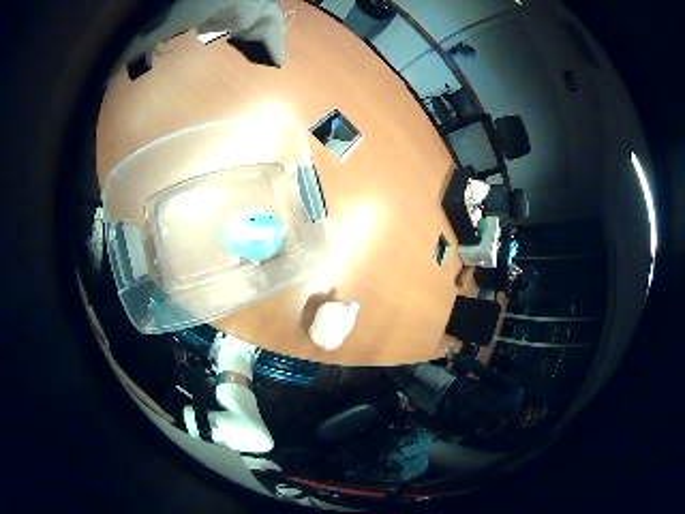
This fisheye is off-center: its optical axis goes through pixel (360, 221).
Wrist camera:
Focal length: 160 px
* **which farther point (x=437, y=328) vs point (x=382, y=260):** point (x=437, y=328)
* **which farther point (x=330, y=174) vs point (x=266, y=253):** point (x=330, y=174)
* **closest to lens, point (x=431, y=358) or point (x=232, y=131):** point (x=232, y=131)
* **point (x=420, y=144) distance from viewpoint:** 31 inches
